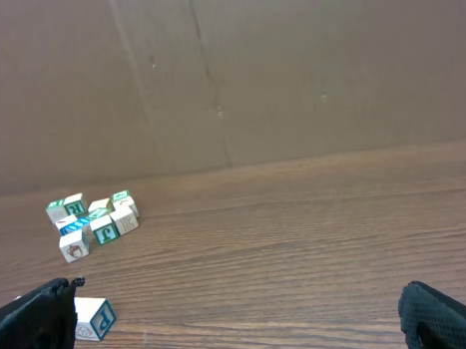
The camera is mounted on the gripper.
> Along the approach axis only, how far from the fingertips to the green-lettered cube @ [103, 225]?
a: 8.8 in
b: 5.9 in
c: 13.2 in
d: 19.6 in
c
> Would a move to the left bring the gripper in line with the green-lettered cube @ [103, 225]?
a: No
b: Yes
b
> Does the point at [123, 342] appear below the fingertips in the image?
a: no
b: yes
b
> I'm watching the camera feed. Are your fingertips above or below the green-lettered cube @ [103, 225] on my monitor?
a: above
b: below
b
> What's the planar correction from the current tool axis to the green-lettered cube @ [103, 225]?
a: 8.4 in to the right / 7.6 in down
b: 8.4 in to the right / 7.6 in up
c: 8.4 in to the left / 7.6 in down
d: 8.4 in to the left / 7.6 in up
c
